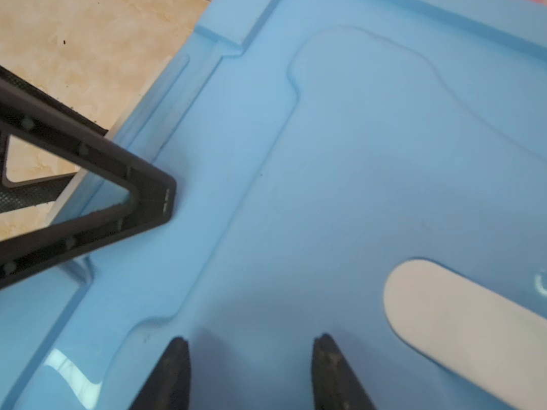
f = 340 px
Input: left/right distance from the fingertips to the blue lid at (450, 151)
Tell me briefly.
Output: Roughly 2.8 inches right for the blue lid at (450, 151).
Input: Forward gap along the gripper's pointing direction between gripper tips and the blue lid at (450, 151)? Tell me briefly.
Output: About 1.8 inches.
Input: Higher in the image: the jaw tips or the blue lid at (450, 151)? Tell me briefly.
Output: In the image, the blue lid at (450, 151) appears higher than the jaw tips.
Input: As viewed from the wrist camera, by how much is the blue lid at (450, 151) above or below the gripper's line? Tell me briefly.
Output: Estimate: 1.5 inches up.
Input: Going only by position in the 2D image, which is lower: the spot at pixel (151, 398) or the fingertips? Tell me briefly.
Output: The spot at pixel (151, 398) is lower in the 2D image.
